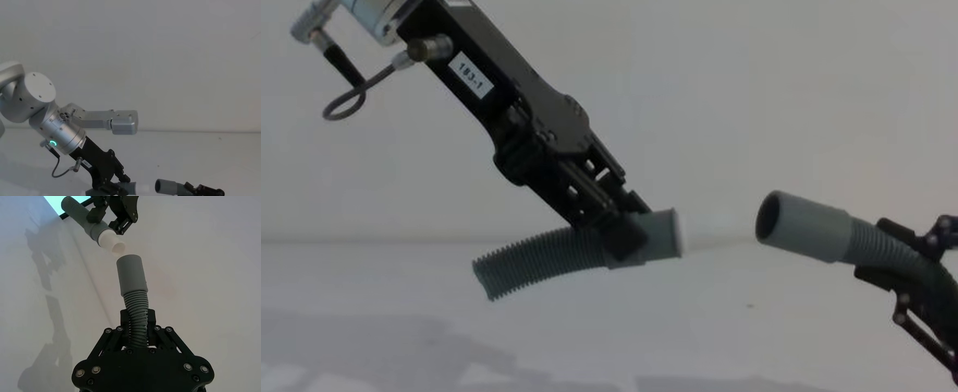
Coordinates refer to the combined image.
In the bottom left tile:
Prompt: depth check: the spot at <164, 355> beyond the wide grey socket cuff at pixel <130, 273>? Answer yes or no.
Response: no

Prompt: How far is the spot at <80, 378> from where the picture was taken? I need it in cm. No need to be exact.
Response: approx. 10 centimetres

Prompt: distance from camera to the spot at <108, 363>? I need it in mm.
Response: approx. 111 millimetres

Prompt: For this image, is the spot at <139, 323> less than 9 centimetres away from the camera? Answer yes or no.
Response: no

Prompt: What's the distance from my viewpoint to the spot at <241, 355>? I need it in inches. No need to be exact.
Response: approx. 21 inches

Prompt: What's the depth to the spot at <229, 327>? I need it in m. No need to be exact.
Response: approx. 0.56 metres

